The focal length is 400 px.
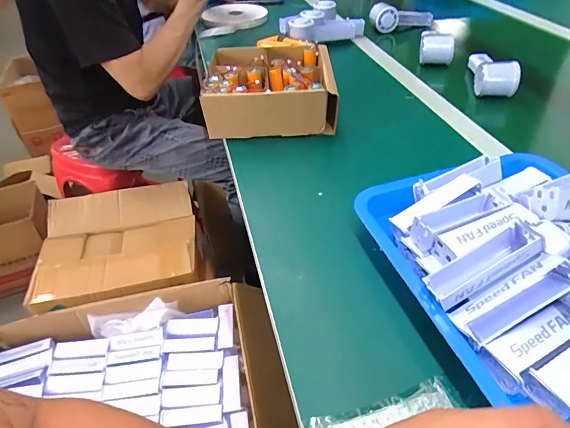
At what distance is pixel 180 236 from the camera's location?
1111mm

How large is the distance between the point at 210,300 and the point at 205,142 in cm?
41.8

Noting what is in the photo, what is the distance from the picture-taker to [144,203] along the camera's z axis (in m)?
1.134

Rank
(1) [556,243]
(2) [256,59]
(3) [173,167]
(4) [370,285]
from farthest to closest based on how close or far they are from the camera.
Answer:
(3) [173,167]
(4) [370,285]
(2) [256,59]
(1) [556,243]

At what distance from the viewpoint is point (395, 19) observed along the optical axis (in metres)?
1.026

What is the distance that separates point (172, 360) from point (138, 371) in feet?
0.210

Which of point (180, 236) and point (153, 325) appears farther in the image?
point (180, 236)

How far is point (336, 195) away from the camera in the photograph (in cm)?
69.8

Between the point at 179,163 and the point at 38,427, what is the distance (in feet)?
2.764

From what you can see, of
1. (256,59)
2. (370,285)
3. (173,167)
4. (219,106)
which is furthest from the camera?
(173,167)

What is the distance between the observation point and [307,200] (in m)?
0.707

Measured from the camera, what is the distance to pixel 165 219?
1114 millimetres

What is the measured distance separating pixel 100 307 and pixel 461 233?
71.6cm

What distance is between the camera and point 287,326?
825 mm

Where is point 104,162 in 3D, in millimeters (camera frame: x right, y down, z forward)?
(-499, -142, 1107)

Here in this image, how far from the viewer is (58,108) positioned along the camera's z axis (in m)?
1.130

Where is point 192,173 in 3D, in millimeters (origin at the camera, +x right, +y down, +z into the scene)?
(-260, -113, 1127)

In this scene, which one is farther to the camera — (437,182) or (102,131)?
(102,131)

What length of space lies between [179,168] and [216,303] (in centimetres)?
43.1

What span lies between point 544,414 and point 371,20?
1.051 metres

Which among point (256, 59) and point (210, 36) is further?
point (210, 36)

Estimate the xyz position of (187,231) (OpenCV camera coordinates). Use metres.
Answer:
(-0.271, 0.049, 1.114)

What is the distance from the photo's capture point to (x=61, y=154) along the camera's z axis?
1.219m
